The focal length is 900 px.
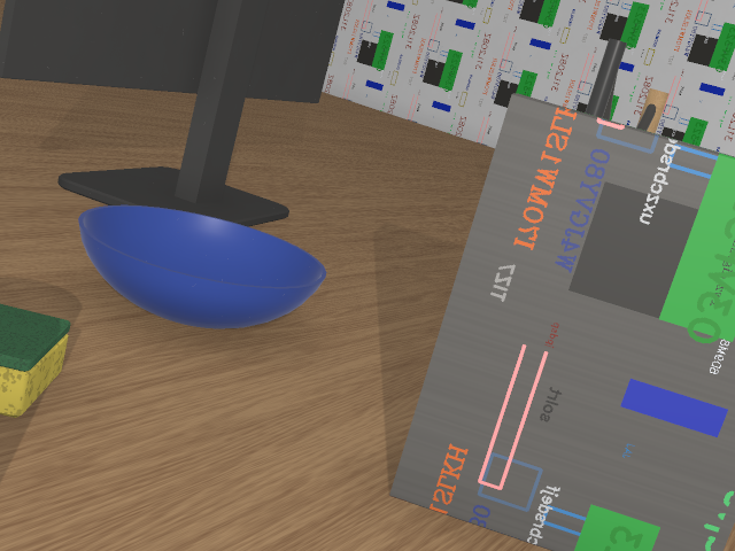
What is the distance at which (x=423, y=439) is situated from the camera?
44.1cm

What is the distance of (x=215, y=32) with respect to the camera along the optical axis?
88.6cm

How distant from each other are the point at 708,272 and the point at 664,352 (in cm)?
4.2

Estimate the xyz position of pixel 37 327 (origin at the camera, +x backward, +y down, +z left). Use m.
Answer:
(-0.461, 0.026, 0.167)

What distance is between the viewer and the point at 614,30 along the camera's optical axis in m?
2.716

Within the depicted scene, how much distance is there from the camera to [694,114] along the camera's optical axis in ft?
8.567

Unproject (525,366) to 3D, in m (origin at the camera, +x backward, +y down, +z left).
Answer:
(-0.424, 0.043, -0.075)

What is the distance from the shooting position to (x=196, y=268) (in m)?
0.696

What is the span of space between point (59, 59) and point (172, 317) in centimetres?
24.7

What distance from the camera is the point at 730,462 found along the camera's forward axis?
16.28 inches

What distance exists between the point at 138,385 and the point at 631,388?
26.3 centimetres

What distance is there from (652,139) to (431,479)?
7.65 inches

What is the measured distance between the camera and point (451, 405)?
1.427 ft

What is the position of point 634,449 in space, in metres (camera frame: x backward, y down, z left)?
(-0.421, 0.083, -0.127)

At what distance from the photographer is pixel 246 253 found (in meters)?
0.708

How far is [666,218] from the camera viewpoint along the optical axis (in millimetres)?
398
